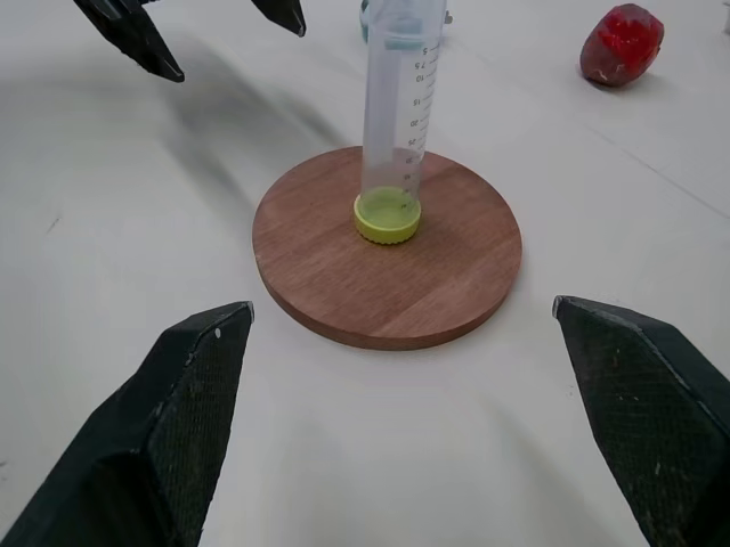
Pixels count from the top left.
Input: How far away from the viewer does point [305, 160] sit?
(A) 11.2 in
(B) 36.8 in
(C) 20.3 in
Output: (A)
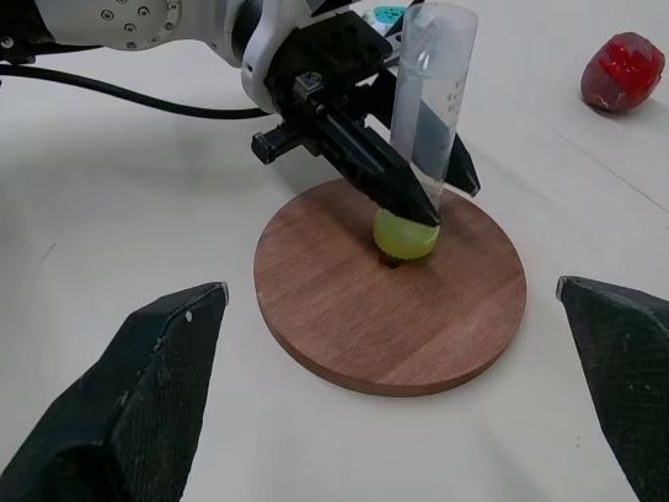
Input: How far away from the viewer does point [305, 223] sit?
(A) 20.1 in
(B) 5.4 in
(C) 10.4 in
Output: (C)
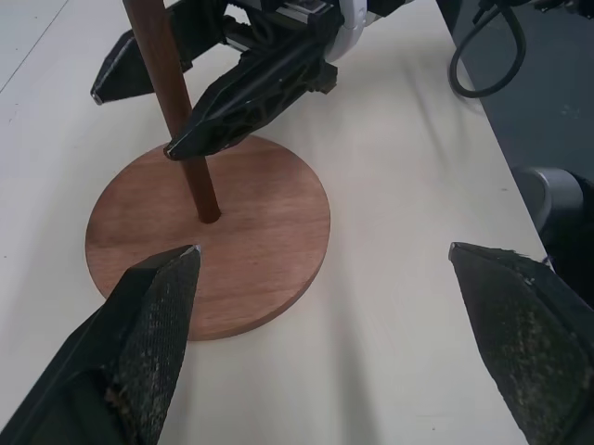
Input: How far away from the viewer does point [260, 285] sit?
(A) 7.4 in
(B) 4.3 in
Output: (A)
